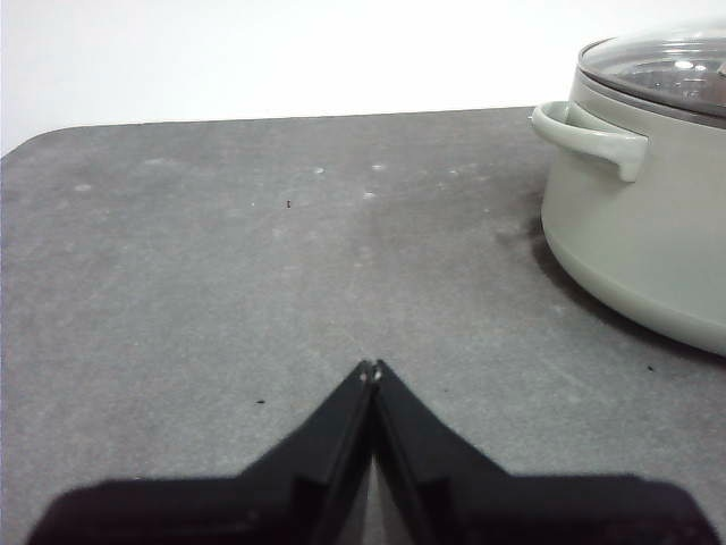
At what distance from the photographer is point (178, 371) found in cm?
29.9

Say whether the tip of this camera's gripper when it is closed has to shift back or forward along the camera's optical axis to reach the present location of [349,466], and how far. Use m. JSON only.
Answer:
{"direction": "back", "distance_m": 0.033}

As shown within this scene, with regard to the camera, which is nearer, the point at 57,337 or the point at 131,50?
the point at 57,337

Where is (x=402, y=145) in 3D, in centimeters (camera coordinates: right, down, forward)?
(3.6, -15.1, 61.0)

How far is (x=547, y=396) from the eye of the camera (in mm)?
278

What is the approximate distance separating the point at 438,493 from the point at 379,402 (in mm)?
45

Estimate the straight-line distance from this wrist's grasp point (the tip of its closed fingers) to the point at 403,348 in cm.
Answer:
19.1

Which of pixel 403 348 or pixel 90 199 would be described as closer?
pixel 403 348

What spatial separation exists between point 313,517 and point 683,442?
251 millimetres

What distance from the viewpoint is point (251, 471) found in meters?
0.08

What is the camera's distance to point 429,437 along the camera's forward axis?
0.294 feet

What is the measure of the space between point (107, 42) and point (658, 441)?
72.9 centimetres

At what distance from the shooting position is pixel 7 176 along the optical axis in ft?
1.82

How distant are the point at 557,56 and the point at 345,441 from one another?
0.75m

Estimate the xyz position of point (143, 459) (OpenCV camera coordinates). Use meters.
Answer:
(-0.110, 0.090, 0.250)

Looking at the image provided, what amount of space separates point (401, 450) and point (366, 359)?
0.722ft

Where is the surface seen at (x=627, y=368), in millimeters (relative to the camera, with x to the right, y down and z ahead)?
(146, 54, 295)

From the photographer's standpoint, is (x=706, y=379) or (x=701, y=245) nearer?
(x=701, y=245)

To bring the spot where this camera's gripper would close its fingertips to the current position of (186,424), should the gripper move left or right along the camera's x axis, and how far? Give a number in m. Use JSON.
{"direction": "left", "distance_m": 0.097}

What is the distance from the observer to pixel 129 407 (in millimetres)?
278

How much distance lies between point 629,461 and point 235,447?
0.19m

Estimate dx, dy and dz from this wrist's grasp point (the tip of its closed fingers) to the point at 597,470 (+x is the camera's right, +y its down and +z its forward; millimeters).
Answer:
(104, 62, 117)

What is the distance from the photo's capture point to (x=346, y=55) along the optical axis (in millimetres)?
690

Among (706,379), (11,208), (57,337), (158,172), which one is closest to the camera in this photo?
(706,379)

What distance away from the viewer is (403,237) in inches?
16.70

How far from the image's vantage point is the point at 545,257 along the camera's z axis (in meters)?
0.40

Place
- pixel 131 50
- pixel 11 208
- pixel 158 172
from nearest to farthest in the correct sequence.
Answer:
1. pixel 11 208
2. pixel 158 172
3. pixel 131 50
